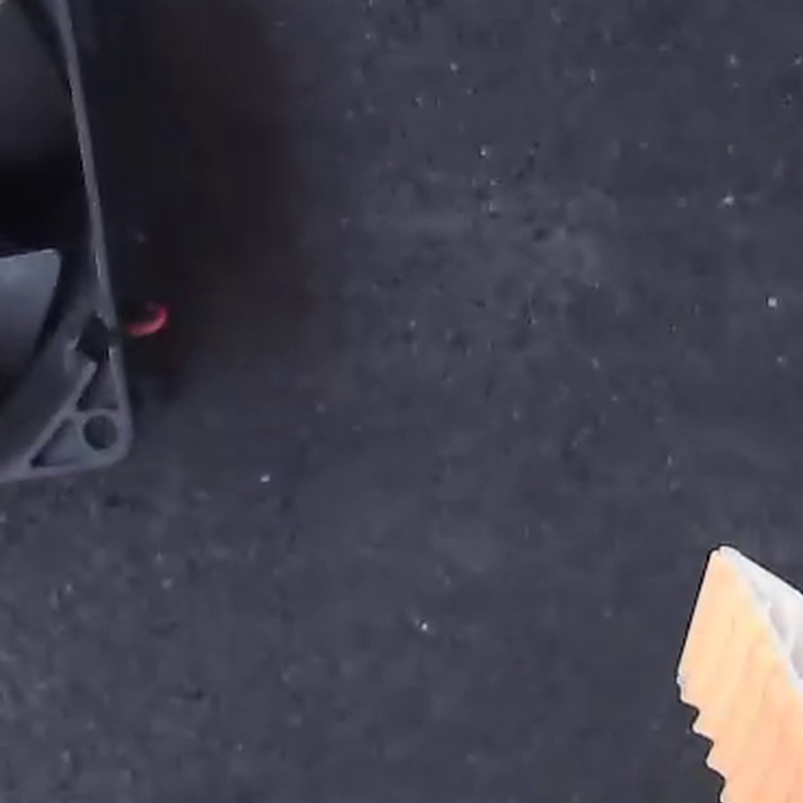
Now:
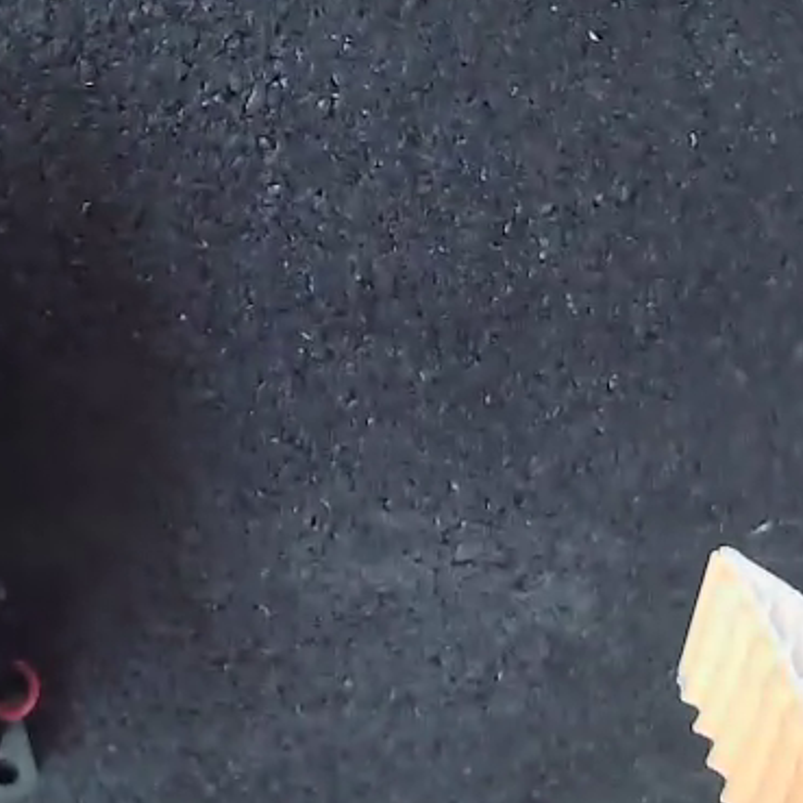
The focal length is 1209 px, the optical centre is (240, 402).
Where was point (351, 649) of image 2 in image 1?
[414, 291]
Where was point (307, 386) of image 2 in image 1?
[373, 72]
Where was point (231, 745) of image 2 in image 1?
[322, 385]
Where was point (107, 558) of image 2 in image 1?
[223, 210]
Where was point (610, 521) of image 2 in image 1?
[607, 187]
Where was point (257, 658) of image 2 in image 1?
[343, 297]
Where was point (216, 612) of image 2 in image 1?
[307, 256]
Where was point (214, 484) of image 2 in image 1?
[305, 148]
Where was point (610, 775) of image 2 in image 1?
[637, 427]
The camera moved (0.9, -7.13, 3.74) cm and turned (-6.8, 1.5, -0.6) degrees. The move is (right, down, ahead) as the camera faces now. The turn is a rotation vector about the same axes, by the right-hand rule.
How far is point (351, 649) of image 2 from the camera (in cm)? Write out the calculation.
Same point in image 1: (414, 291)
Lens distortion: small
Without the rotation = (414, 291) rotated by (6.8, -1.5, 0.6) degrees = (387, 146)
Shift in y = 146 − 649 = -503 px
Pixels from centre = 146 − 402 = -256 px
Depth = (focal length × move down − pixels from centre × move ahead) ÷ shift = (1209 × (-7.13) − (-256) × 3.74) ÷ (-503) = (-8620.17 − (-957.44)) ÷ (-503) = -7662.73 ÷ (-503) = 15.2 cm
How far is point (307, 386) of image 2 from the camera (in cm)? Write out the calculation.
Same point in image 1: (373, 72)
Lens distortion: too large to triangulate
Depth by eye ≈ 13.9 cm
